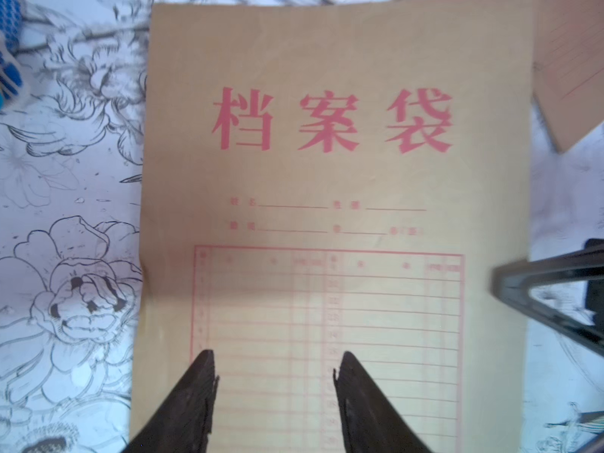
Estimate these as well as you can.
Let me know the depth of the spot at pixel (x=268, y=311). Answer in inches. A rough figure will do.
6 inches.
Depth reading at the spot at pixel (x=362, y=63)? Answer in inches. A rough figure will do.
6 inches.
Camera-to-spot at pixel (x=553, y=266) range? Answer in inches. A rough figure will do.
7 inches.
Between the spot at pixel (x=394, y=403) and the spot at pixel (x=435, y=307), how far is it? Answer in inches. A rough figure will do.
3 inches.
